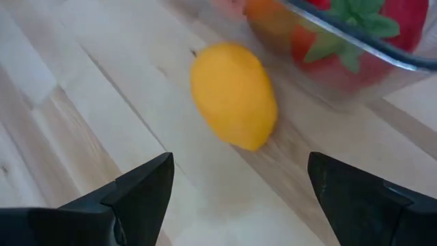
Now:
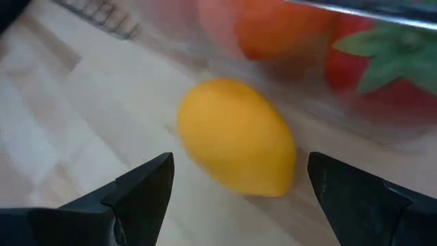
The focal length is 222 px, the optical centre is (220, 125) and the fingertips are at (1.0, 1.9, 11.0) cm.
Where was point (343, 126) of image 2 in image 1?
[306, 91]
